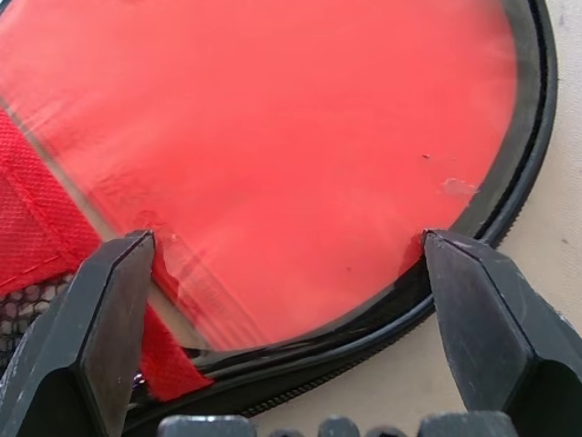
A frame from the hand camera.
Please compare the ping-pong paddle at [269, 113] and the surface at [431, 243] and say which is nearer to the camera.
surface at [431, 243]
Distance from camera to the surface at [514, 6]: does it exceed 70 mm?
yes
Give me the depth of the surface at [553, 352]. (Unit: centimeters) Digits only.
7.8
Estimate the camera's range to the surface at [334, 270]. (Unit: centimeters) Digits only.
14.1
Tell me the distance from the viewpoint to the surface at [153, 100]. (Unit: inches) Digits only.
6.0
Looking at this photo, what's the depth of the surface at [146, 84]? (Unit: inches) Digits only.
6.0
